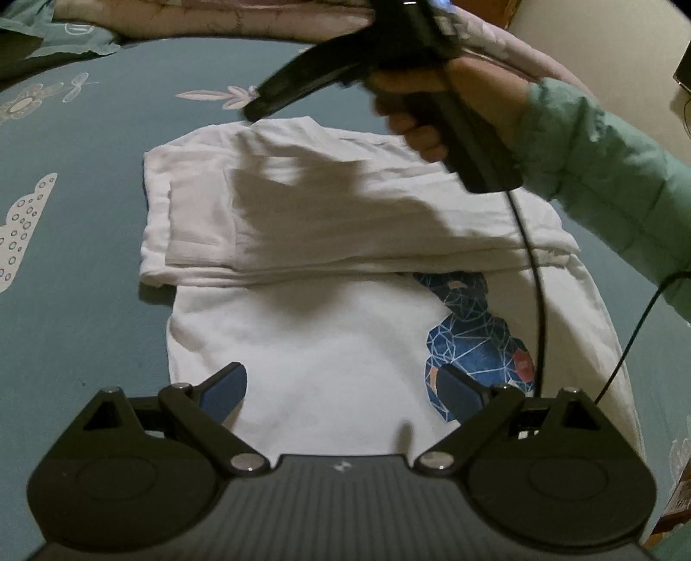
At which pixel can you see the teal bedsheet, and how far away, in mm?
(78, 302), 155 mm

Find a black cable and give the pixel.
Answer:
(537, 281)

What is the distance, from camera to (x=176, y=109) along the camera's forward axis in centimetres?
28.8

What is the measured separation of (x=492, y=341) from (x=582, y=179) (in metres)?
0.135

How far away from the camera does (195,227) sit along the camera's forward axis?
0.610 ft

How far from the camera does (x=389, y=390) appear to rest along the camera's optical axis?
18.0cm

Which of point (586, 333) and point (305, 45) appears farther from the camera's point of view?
point (305, 45)

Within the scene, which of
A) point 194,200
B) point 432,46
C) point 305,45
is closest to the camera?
point 432,46

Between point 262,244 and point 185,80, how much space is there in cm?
34.0

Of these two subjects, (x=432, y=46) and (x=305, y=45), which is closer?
(x=432, y=46)

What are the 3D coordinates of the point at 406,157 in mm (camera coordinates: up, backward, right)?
(144, -321, 70)

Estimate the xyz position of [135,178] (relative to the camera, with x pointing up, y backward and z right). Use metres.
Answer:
(0.096, -0.220, -0.174)

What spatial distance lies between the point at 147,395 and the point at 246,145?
220 mm

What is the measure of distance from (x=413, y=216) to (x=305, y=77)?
0.446 feet

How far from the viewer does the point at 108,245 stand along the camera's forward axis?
182 mm

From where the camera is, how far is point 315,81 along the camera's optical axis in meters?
0.168

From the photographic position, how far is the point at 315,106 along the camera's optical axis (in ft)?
1.157

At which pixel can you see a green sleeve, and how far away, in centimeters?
(605,173), 14.2 centimeters

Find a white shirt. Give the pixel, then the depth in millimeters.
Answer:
(311, 345), 182 millimeters

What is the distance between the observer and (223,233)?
0.189 metres

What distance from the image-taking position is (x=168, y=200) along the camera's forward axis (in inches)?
7.69
